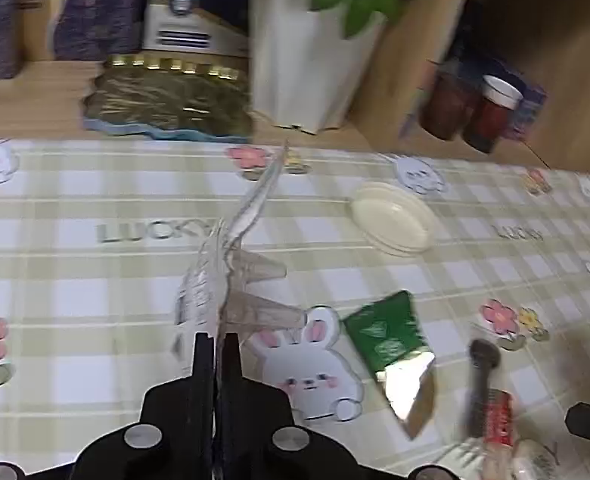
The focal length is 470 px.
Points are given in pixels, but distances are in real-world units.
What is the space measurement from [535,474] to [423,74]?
49.3 cm

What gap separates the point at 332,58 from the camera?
501mm

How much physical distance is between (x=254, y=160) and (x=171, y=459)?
1.297 ft

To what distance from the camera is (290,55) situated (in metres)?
0.500

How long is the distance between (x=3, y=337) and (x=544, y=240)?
0.571 m

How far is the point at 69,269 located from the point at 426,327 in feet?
0.886

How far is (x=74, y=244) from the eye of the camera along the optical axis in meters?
0.310

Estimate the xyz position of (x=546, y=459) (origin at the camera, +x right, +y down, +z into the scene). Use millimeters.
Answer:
(189, 157, 276)

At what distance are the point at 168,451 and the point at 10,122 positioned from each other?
0.496 meters

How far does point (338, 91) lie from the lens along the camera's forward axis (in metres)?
0.547

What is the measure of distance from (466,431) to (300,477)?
0.859ft

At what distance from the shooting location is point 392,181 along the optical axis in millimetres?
504

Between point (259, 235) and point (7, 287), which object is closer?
point (7, 287)

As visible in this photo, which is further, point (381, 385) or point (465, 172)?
point (465, 172)

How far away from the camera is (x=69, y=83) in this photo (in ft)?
1.739

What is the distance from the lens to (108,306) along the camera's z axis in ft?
0.926

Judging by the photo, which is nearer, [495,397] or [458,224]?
[495,397]

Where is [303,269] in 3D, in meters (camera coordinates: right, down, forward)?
(0.007, 0.023, 0.362)

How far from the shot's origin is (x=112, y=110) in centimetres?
49.1

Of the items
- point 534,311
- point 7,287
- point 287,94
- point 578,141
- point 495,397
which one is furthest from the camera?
point 578,141

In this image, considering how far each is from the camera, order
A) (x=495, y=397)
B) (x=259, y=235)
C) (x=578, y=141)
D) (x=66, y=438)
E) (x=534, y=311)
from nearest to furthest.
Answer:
(x=66, y=438)
(x=495, y=397)
(x=259, y=235)
(x=534, y=311)
(x=578, y=141)

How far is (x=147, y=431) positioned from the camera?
0.250 ft

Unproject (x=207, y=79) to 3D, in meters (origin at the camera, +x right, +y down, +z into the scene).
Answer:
(-0.120, -0.228, 0.628)
